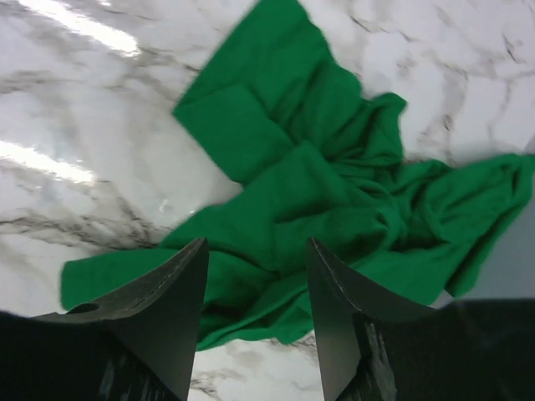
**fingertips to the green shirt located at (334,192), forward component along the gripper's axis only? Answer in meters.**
roughly 0.051 m

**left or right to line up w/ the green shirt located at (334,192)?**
right

